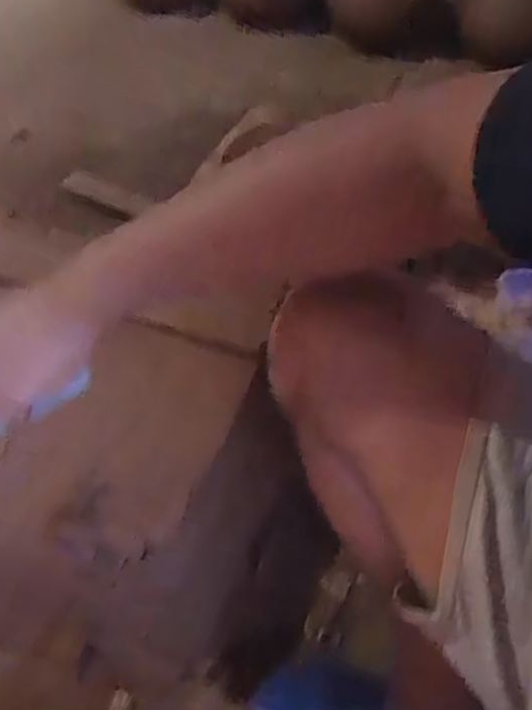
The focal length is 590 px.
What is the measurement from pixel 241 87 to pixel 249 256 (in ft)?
3.850

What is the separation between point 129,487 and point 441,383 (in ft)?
1.252

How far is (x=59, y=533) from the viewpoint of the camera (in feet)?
1.926

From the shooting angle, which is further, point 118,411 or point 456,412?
point 118,411

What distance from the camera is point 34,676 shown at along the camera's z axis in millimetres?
754

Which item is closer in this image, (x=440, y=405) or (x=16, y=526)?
(x=440, y=405)

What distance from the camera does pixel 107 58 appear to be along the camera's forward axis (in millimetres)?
1295

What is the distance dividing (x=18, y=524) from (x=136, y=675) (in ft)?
0.766

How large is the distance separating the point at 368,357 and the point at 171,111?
3.680 feet

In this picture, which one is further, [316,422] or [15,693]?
[15,693]

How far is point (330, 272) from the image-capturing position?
393mm

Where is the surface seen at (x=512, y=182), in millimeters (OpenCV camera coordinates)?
(136, -94, 317)

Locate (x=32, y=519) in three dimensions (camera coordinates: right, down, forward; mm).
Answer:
(-250, 179, 646)

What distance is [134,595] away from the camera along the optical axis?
621 millimetres

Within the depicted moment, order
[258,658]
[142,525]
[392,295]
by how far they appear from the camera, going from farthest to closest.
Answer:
[258,658] → [142,525] → [392,295]

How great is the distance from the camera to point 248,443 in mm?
685

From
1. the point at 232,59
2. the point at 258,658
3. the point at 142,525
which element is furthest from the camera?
the point at 232,59

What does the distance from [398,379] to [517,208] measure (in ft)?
0.451

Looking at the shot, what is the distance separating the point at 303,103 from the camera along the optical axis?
1459mm

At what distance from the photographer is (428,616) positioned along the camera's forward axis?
41.7cm

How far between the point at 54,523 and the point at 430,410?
393 millimetres

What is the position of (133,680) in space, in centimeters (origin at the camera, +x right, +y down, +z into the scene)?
(-15.6, 38.6, 69.3)

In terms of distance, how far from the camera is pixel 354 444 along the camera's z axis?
1.370ft
